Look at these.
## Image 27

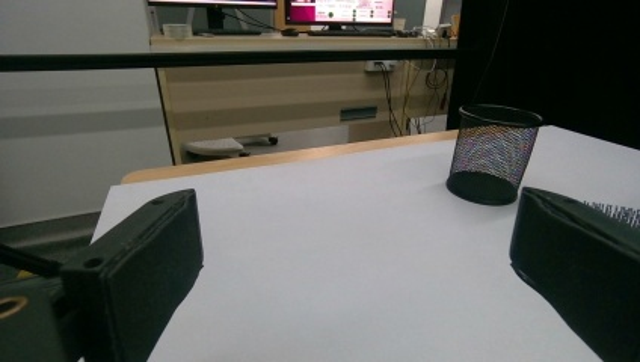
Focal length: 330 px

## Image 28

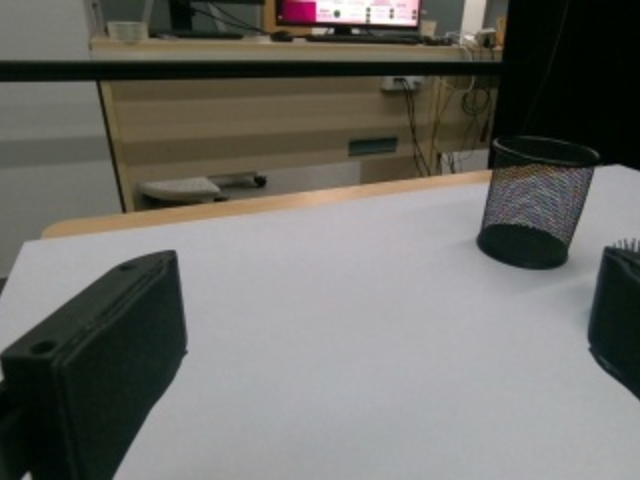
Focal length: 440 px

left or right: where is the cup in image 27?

right

